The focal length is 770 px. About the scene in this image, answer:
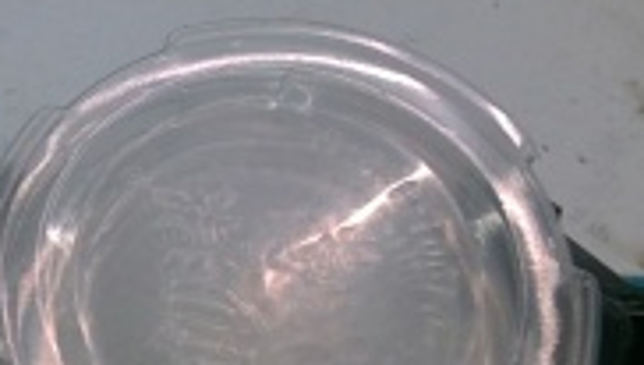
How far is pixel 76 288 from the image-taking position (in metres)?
0.085

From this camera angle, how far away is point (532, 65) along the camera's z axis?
0.343m

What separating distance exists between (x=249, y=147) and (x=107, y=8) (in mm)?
253

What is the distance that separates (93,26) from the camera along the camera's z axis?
1.050ft

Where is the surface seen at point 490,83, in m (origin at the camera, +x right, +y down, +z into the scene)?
(0.066, -0.040, 0.334)

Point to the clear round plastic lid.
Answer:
(281, 306)

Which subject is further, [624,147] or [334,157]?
[624,147]

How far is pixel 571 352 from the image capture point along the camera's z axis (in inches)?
3.51

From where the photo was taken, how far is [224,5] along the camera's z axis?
33.8 cm

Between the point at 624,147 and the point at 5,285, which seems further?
the point at 624,147

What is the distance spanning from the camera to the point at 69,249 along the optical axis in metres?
0.087

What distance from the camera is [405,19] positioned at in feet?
1.141

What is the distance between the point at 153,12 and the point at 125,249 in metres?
0.259

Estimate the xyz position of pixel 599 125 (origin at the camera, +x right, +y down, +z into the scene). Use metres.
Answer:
(0.106, -0.022, 0.330)

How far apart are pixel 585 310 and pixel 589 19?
29.7 centimetres

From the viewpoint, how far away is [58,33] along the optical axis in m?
0.316

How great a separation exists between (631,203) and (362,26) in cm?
12.6
